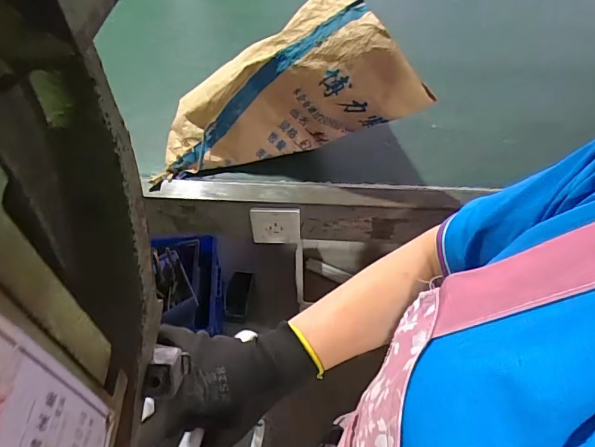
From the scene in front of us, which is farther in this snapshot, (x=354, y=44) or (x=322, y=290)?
(x=322, y=290)

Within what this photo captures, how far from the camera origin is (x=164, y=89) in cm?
124.8

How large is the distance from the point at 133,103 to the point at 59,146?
121.8cm

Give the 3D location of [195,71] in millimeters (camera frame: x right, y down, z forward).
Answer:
(-281, -417, 1202)

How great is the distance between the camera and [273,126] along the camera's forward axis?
0.83 metres

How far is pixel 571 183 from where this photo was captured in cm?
26.6

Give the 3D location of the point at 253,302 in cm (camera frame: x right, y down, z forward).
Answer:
(-18.0, 32.0, 177.1)

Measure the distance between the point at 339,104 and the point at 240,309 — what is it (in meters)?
1.18

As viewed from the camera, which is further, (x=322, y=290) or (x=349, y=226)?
(x=322, y=290)

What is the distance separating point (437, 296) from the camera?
0.26 meters

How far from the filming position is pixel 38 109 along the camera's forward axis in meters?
0.15

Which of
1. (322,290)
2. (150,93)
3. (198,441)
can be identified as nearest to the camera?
(198,441)

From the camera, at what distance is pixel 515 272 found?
227mm

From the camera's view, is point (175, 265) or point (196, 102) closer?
point (196, 102)

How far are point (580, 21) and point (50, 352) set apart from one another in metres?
1.52

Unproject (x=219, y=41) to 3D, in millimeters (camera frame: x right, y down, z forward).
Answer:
(-245, -567, 1372)

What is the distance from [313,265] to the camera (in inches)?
71.37

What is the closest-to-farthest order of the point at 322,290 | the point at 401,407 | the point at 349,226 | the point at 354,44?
the point at 401,407, the point at 354,44, the point at 349,226, the point at 322,290

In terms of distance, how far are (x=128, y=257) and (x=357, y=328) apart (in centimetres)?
25.7

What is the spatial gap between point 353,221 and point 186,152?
0.34 metres

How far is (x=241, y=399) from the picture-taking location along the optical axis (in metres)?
0.36

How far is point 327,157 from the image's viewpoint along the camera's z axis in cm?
89.6

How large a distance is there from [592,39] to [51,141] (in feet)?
4.87
